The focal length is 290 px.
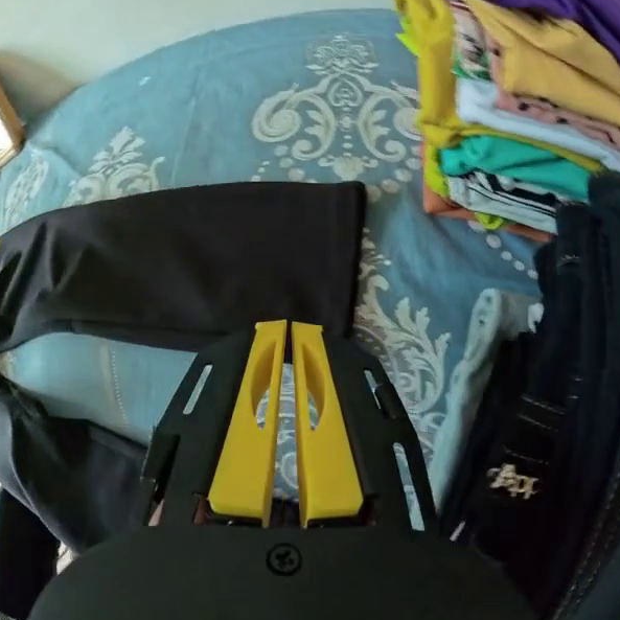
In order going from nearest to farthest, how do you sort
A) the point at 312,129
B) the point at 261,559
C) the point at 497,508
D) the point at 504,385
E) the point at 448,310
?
the point at 261,559 → the point at 497,508 → the point at 504,385 → the point at 448,310 → the point at 312,129

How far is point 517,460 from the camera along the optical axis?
109 mm

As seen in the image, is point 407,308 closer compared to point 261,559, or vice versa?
point 261,559

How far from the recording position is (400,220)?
30.6 centimetres

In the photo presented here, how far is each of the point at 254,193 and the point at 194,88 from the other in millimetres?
305

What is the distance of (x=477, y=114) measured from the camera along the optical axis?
0.150 meters

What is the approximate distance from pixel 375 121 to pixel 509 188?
21.1cm

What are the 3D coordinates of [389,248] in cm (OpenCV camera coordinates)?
(8.3, -6.5, 30.1)

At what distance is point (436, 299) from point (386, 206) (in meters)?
0.115

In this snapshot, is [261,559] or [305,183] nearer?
[261,559]

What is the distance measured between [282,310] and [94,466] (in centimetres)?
34.3

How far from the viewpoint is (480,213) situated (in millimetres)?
250

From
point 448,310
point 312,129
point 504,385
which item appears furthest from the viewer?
point 312,129

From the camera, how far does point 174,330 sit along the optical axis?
1.054 ft

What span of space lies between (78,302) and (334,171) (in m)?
0.406

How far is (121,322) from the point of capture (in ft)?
1.112

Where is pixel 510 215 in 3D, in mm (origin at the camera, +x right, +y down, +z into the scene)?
(188, -90, 234)

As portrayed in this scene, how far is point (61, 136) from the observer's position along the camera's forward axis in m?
0.509

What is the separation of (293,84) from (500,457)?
0.506 meters

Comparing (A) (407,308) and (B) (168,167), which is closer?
(A) (407,308)

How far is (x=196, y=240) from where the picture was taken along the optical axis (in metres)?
0.342

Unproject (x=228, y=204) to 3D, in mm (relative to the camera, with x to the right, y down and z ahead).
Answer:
(-99, -132, 344)

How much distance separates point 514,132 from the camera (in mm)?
149
